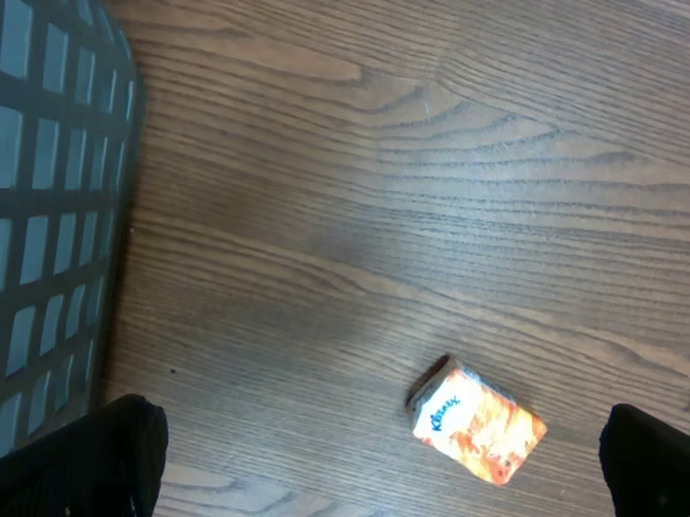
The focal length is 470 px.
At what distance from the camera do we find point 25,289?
0.625 feet

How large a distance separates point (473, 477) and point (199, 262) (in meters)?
0.238

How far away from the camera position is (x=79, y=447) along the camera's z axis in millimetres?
76

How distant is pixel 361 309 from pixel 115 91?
184mm

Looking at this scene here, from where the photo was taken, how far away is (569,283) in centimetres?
30.3

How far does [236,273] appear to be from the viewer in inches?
12.11

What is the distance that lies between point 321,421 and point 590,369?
0.188 meters

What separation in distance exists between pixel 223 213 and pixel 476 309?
17.6 centimetres

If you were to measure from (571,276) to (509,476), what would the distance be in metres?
0.137

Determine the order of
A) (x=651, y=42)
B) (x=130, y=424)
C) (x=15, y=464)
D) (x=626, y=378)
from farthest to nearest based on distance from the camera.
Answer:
(x=626, y=378) > (x=651, y=42) > (x=130, y=424) > (x=15, y=464)

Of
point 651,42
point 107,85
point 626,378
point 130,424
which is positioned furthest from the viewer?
point 626,378

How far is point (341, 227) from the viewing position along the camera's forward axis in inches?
11.92

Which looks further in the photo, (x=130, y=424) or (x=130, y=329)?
(x=130, y=329)

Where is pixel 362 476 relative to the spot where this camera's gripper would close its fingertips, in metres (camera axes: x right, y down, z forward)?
(0.007, 0.117, 0.227)

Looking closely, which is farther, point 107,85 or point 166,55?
point 166,55

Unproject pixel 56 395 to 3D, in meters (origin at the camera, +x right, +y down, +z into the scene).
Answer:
(-0.143, 0.068, 0.241)

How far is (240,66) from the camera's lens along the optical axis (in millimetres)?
293

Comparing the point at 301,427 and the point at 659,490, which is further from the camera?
the point at 301,427

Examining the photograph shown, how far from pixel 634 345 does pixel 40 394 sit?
349mm

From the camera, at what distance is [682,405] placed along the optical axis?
0.311m

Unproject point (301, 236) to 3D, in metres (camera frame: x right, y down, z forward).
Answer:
(-0.028, -0.014, 0.304)

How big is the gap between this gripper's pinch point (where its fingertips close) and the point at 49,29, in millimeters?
177

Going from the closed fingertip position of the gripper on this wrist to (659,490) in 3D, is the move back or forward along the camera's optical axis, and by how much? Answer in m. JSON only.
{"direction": "back", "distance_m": 0.021}

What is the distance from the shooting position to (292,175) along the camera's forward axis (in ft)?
0.983

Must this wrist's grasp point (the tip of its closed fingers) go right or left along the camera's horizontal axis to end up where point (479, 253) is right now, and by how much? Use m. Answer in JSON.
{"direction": "right", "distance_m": 0.083}

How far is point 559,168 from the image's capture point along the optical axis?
295mm

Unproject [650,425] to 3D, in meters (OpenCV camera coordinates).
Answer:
(0.054, 0.029, 0.077)
